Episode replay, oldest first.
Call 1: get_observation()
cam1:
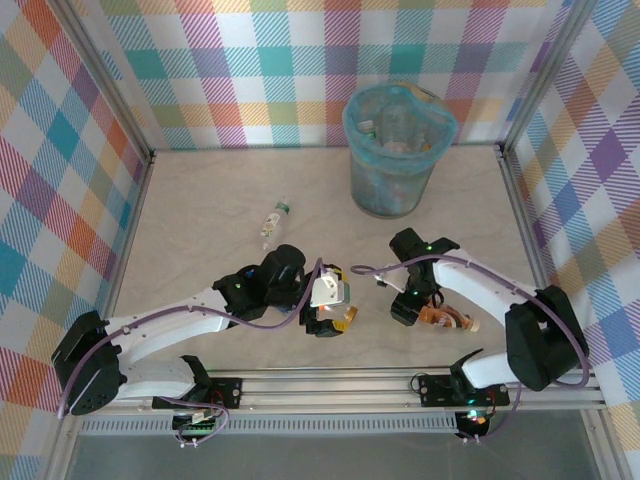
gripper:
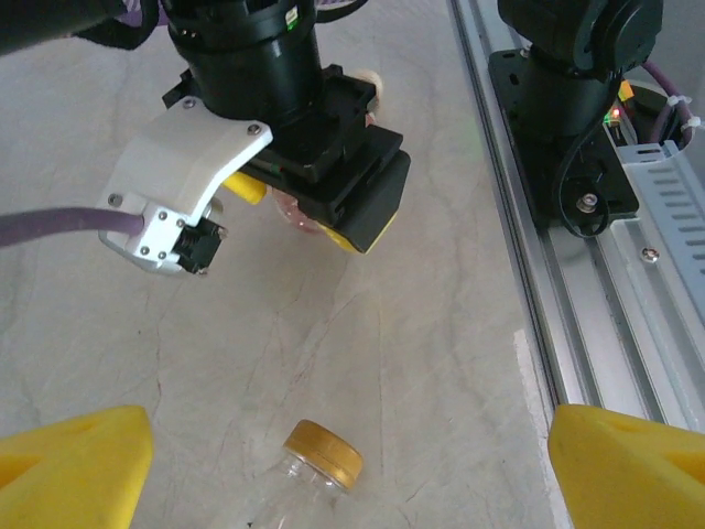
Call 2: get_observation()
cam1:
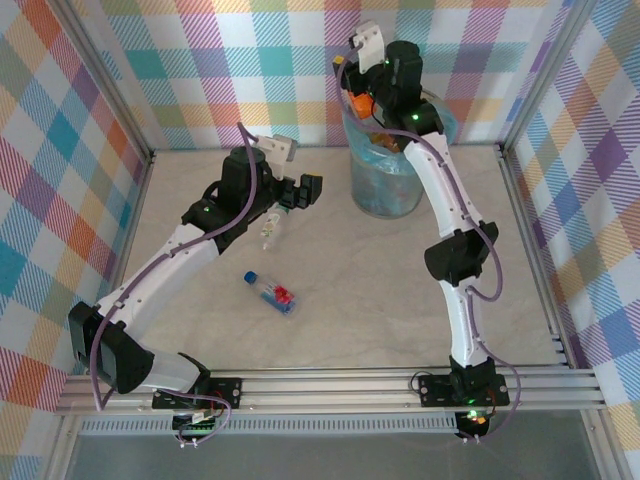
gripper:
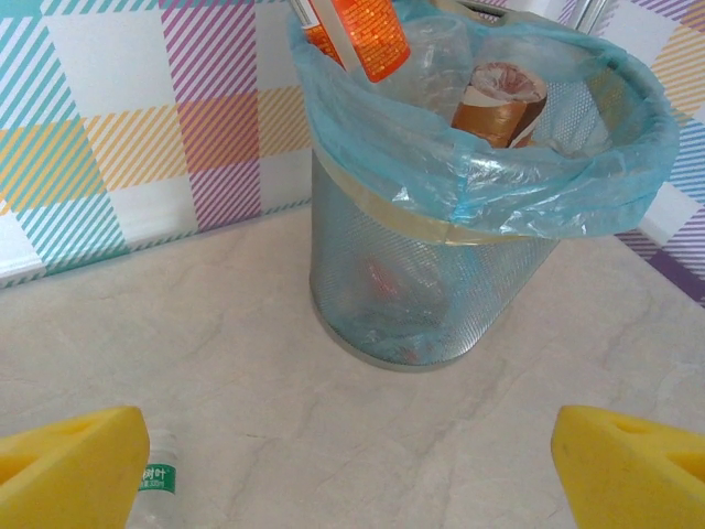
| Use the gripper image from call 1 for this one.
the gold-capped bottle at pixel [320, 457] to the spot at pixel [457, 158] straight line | 25.3 centimetres |
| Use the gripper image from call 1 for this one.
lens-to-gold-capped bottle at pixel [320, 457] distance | 20.3 centimetres |
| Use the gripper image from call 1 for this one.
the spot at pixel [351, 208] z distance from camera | 20.6 centimetres |
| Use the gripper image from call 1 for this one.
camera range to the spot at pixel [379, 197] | 21.4 centimetres |
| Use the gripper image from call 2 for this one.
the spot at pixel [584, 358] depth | 49.6 centimetres |
